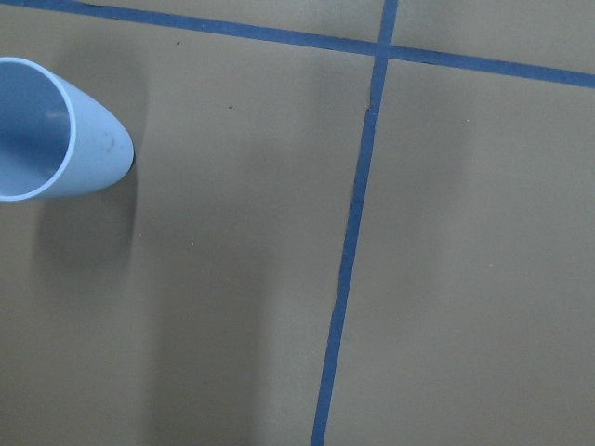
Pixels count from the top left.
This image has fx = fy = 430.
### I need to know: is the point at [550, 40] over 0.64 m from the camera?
No

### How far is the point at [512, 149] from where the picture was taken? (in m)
About 0.327 m

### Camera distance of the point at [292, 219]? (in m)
About 0.335 m

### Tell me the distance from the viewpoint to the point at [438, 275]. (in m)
About 0.332 m

